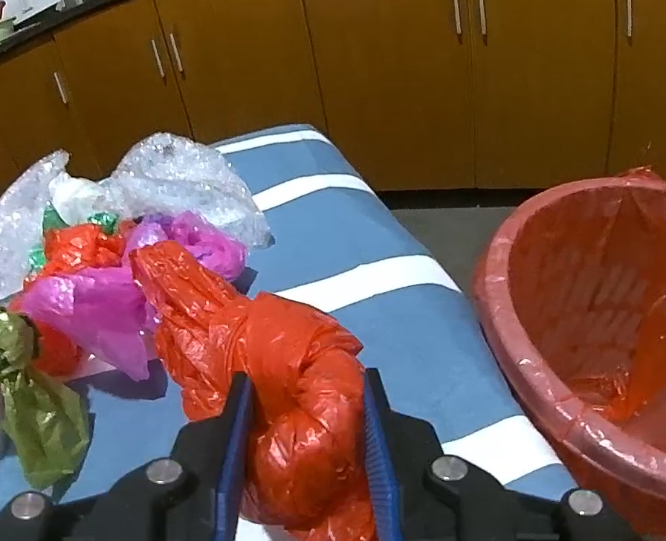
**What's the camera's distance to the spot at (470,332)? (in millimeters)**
about 236 millimeters

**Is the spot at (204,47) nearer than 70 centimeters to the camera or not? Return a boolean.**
false

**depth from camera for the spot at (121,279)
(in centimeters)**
about 21.4 centimeters

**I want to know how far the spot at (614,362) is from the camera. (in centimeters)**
about 39.6 centimeters

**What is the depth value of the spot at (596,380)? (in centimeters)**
about 40.7 centimeters

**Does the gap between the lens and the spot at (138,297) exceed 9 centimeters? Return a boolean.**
true

